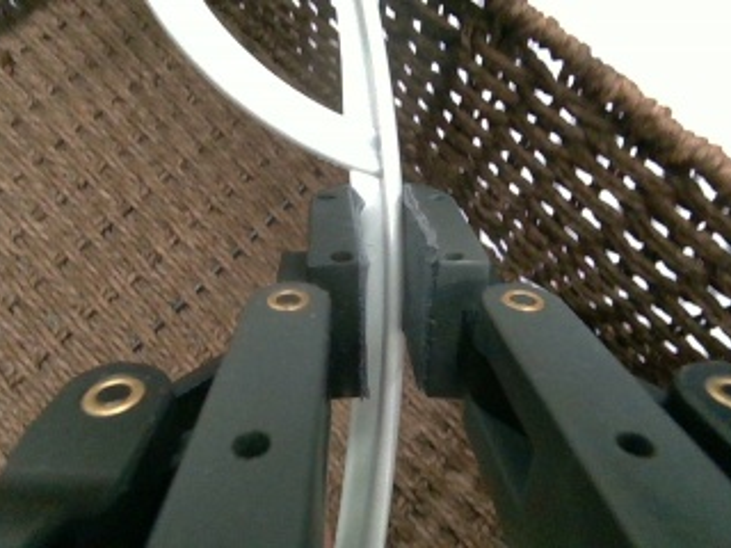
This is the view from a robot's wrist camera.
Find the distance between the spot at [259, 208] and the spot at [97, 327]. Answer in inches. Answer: My estimate is 3.5 in.
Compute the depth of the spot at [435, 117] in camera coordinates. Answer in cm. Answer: Approximately 19.6 cm.
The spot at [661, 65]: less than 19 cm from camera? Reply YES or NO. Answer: NO
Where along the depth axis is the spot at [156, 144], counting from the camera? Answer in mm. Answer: 237 mm, roughly.
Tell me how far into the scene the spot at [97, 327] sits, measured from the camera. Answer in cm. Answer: About 21.1 cm.
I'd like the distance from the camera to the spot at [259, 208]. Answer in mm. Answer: The depth is 235 mm.
